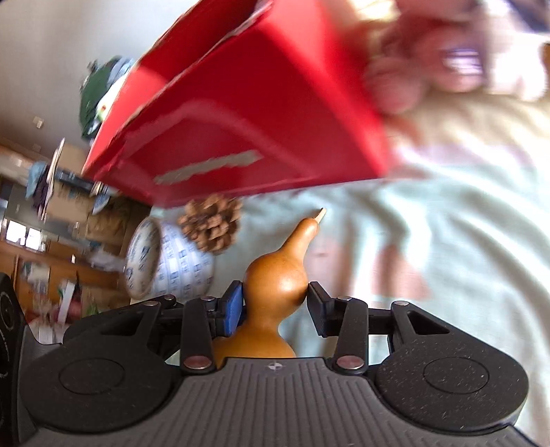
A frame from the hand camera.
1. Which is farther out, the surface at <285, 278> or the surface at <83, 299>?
surface at <83, 299>
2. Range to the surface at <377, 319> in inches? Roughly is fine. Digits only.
3
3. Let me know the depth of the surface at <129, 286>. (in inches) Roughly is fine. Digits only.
9
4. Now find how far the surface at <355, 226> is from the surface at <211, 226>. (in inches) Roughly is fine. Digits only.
4
